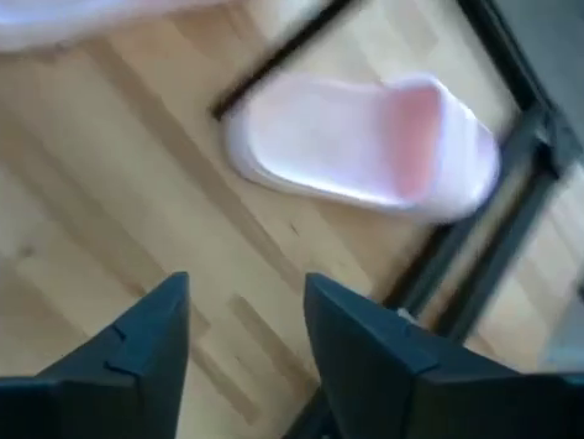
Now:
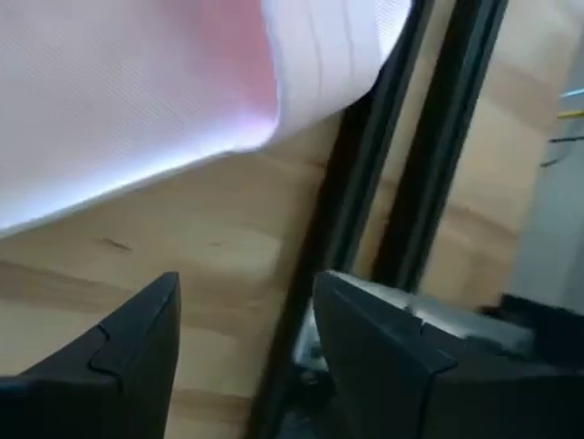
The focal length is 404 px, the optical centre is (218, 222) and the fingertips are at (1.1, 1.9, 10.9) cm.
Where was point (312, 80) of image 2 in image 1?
[445, 183]
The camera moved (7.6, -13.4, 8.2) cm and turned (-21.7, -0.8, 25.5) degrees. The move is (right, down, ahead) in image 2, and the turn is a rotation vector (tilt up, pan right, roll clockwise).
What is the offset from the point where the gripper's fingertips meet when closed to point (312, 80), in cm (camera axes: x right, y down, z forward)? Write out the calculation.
Match in image 1: (445, 183)
Lens distortion: small
With the camera's turn undone = (445, 183) rotated by (21.7, 0.8, -25.5) degrees = (409, -102)
Shift in y = -102 - 80 = -182 px
Pixels from centre = -102 - 222 = -324 px
Depth = (focal length * move down - pixels from centre * move ahead) / shift = (404 * (-13.4) - (-324) * 8.2) / (-182) = (-5413.6 - (-2656.8)) / (-182) = -2756.8 / (-182) = 15.1 cm
Right of the camera = (x - centre x) * depth / focal length = (312 - 218) * 15.1 / 404 = 3.5 cm
Down from the camera = (y - centre y) * depth / focal length = (80 - 222) * 15.1 / 404 = -5.3 cm
From the fingertips = (right, down, depth) - fingertips = (3.5, -5.3, 15.1) - (1.1, 1.9, 10.9) = (2.4, -7.2, 4.2) cm
Between the fingers? no
